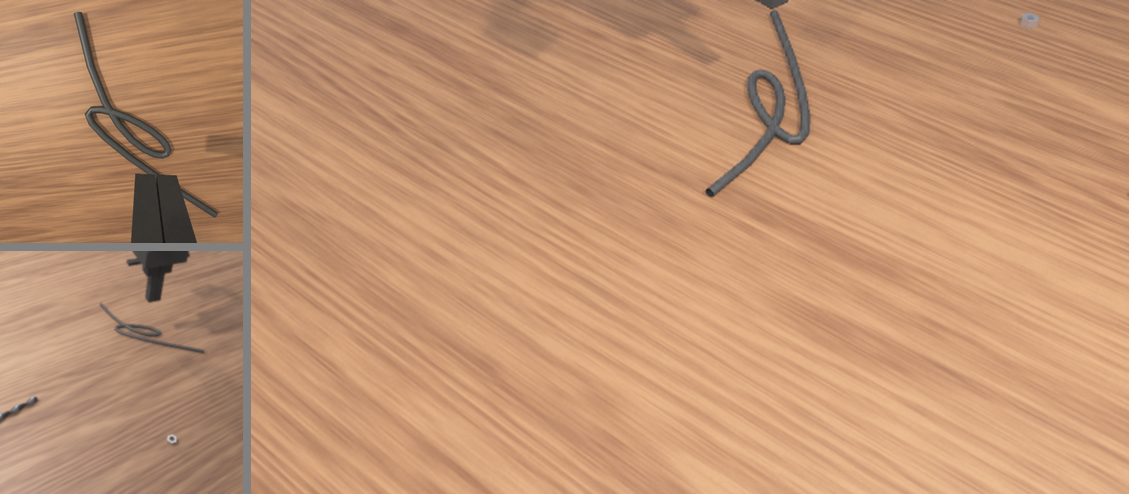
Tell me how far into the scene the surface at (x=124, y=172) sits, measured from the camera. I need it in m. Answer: 0.198 m
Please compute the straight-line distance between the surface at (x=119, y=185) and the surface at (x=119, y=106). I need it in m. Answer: 0.088 m
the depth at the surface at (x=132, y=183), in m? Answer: 0.201 m
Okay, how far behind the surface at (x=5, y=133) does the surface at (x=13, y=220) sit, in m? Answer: 0.036 m
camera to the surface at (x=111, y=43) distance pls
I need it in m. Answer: 0.160 m
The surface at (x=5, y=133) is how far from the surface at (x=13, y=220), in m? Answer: 0.116 m
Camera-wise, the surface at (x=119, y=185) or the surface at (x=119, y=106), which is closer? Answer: the surface at (x=119, y=106)
